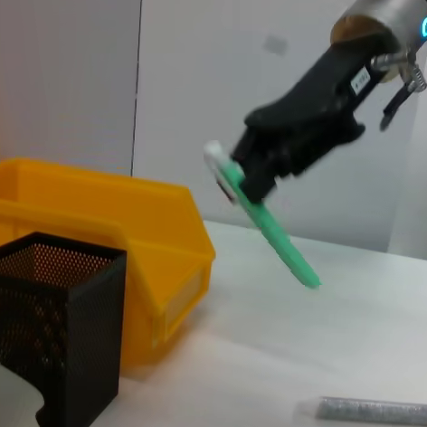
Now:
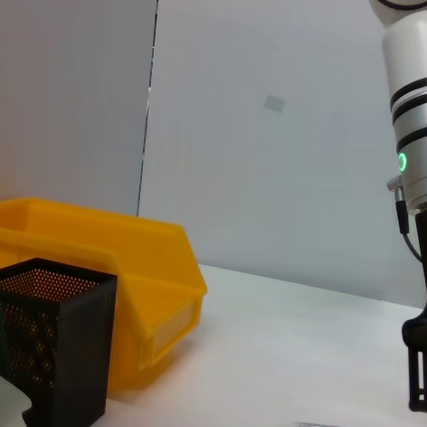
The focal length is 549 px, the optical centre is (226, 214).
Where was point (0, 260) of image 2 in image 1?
out of view
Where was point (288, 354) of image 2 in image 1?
[301, 317]
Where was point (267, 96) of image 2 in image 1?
[268, 39]
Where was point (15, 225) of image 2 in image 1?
[6, 190]
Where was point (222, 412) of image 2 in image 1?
[240, 386]
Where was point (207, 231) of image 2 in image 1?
[207, 185]
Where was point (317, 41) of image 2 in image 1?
out of view
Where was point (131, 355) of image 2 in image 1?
[143, 332]
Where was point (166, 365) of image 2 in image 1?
[176, 335]
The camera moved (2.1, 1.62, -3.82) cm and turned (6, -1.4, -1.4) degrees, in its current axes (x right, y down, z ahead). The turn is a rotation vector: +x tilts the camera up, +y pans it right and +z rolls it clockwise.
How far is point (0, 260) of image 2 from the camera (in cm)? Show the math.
Same point in image 1: out of view, so can't triangulate
Estimated depth ≈ 46.5 cm
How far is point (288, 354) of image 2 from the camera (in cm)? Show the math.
Same point in image 1: (301, 317)
Lens distortion: small
Without the rotation = (301, 317) rotated by (-6, 1.4, 1.4) degrees = (314, 380)
Disparity in x = 314 - 288 = 26 px
Pixels from centre = 314 - 226 = 88 px
Depth = (focal length * move right - pixels from centre * move ahead) / disparity = (549 * 2.1 - 88 * (-3.82)) / 26 = (1152.9 - (-336.16)) / 26 = 1489.06 / 26 = 57.3 cm
